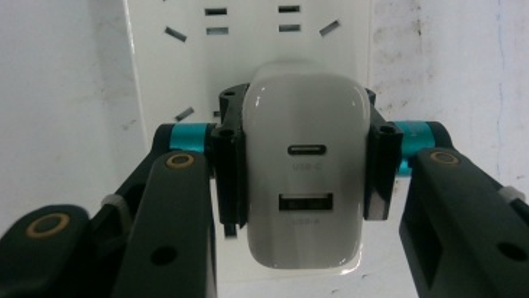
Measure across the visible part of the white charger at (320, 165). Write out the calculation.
Physical span ≈ 3.2 cm
Opposite edges: (247, 165), (364, 165)
Span in the image = 364 − 247 = 117 px
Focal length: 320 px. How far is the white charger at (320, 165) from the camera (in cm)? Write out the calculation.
Distance from the camera = focal length × physical span ÷ span in the image = 320 × 3.2 ÷ 117 = 8.8 cm
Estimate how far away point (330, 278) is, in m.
0.176
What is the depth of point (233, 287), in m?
0.172
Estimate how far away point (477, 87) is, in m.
0.152
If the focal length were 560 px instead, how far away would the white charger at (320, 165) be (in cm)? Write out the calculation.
Distance from the camera = focal length × physical span ÷ span in the image = 560 × 3.2 ÷ 117 = 15.3 cm
